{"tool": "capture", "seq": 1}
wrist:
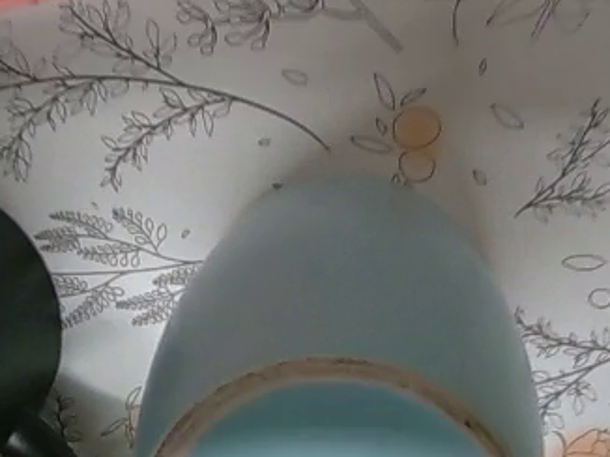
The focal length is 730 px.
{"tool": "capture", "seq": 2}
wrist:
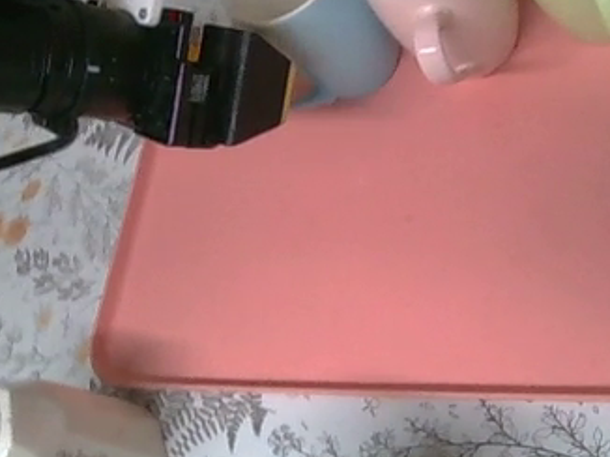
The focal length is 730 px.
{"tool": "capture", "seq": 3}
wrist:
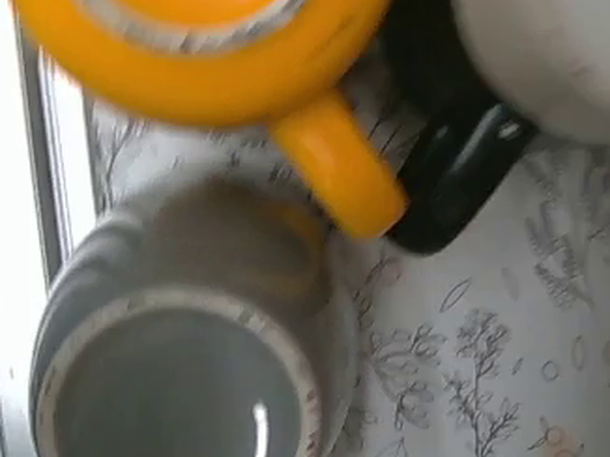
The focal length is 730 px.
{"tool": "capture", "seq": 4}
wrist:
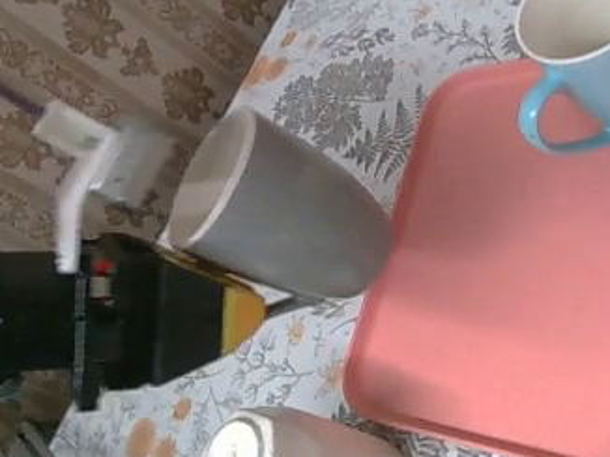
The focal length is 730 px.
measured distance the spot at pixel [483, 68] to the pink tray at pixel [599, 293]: 20.7 centimeters
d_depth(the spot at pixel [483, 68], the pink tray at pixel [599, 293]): 13.2 centimeters
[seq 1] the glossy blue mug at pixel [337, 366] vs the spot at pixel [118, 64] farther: the spot at pixel [118, 64]
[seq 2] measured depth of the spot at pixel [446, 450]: 36.9 centimeters
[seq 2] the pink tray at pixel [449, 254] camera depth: 40.7 centimeters
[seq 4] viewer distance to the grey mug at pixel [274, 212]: 35.5 centimeters
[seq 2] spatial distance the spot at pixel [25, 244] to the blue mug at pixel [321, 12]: 34.8 centimeters
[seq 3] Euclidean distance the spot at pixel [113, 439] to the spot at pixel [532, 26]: 10.8 centimeters
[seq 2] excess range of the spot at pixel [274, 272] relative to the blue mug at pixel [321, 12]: 6.2 centimeters
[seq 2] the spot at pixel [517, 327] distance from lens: 37.2 centimeters
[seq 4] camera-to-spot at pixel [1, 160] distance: 74.6 centimeters
